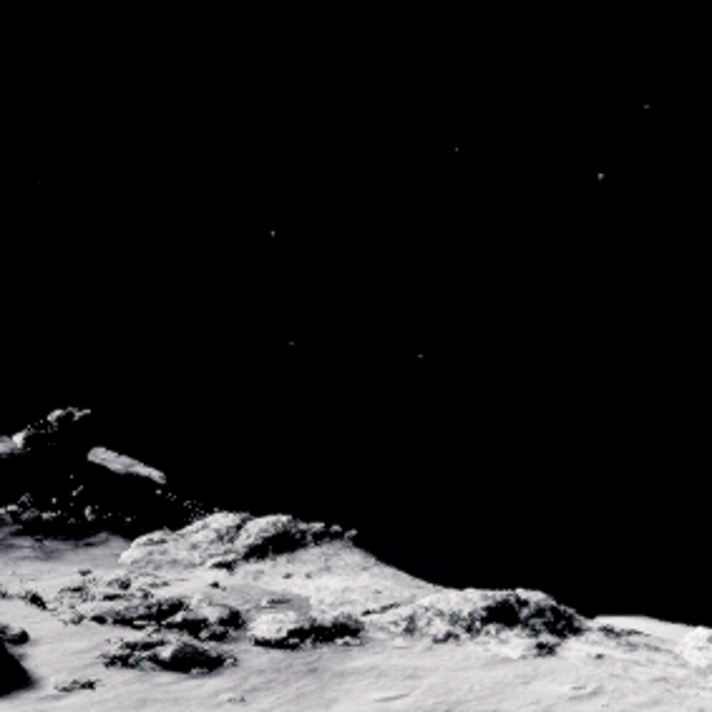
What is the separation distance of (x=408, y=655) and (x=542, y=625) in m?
4.26

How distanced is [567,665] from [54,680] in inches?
472

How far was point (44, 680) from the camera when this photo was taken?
17.0 meters

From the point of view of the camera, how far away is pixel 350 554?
32.0m

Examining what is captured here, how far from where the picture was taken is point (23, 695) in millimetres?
16014

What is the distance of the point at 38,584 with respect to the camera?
2581 centimetres

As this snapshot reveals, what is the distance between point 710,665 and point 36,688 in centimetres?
1587

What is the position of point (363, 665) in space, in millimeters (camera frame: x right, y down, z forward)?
(-42, 7526, 19796)

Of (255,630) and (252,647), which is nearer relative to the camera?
(252,647)

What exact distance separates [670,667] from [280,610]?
32.9ft

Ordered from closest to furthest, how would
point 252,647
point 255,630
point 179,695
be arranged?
point 179,695, point 252,647, point 255,630

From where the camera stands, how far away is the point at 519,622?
23.3 meters

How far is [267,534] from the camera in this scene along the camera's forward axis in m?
32.8

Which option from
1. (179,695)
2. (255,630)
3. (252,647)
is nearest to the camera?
(179,695)

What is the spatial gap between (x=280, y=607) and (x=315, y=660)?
4721 mm

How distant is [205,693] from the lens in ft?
55.2

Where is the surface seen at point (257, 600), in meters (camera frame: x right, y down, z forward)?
(-3.23, 7.69, 24.79)

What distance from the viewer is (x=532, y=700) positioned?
17.6 meters

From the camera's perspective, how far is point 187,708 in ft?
52.0

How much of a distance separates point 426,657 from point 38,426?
26800 mm

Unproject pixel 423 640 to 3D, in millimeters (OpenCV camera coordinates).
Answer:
(1541, 7781, 22593)
